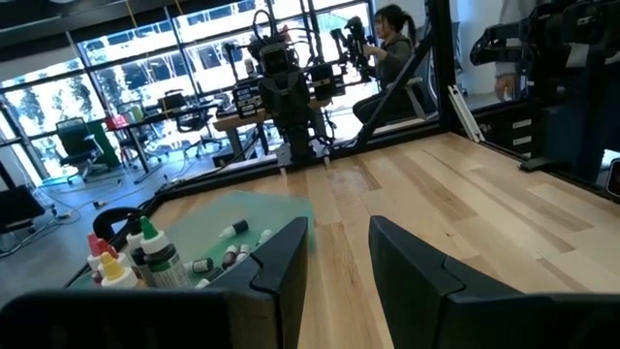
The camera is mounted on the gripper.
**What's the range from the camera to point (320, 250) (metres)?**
Roughly 0.427 m.

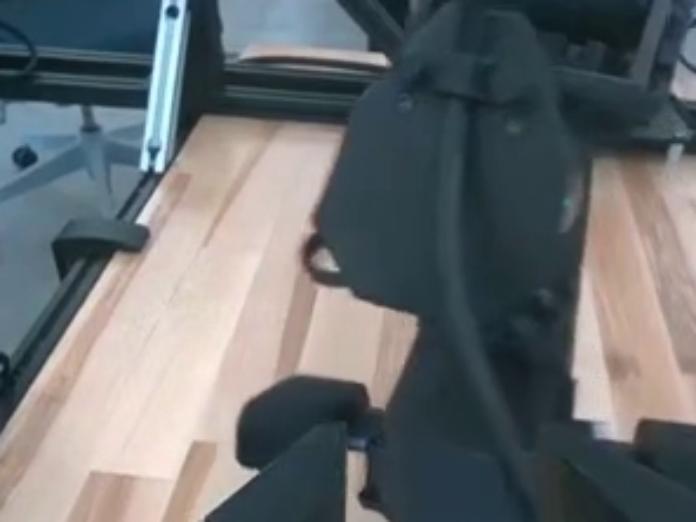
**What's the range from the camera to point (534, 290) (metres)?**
Roughly 0.194 m.

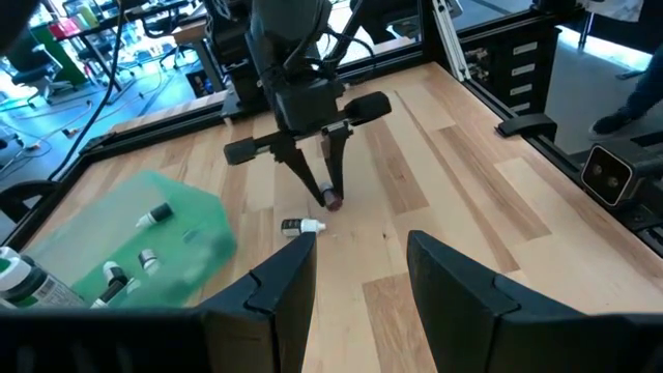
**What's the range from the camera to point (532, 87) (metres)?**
Roughly 0.688 m.

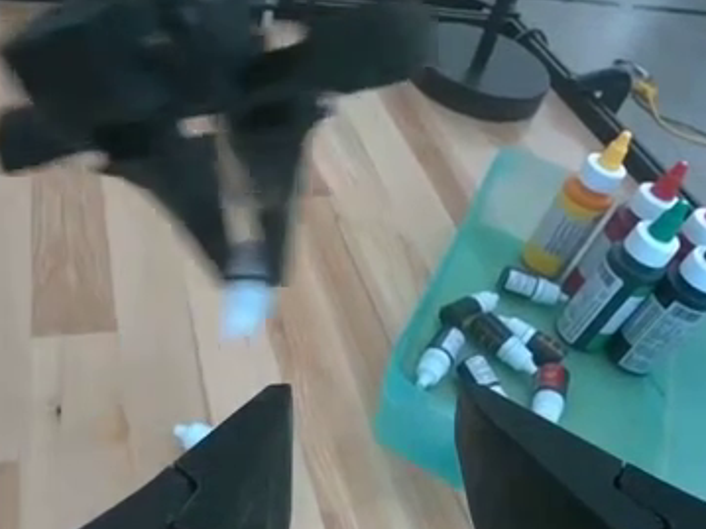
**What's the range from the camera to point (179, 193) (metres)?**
Roughly 0.259 m.

